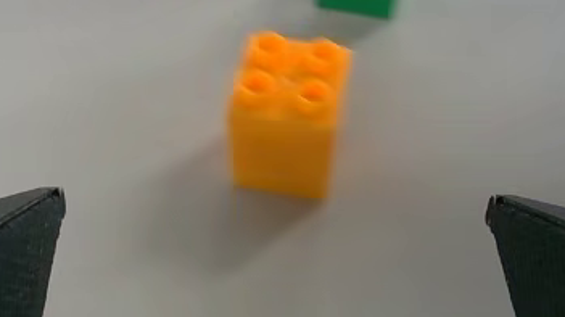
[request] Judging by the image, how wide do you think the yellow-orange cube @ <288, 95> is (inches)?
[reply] About 1.3 inches.
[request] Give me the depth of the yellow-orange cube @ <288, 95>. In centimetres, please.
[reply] About 18.9 centimetres.
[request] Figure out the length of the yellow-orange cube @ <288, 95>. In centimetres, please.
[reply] About 4.8 centimetres.
